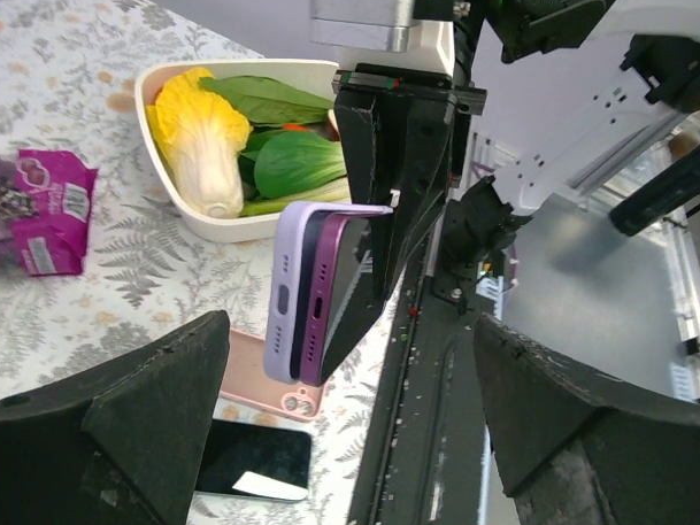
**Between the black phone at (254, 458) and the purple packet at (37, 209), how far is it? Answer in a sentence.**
The distance from the purple packet at (37, 209) to the black phone at (254, 458) is 33.9 cm.

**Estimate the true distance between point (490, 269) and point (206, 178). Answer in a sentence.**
The real-world distance between point (490, 269) and point (206, 178) is approximately 45.3 cm.

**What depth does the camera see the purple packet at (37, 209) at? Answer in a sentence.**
The purple packet at (37, 209) appears at a camera distance of 45.7 cm.

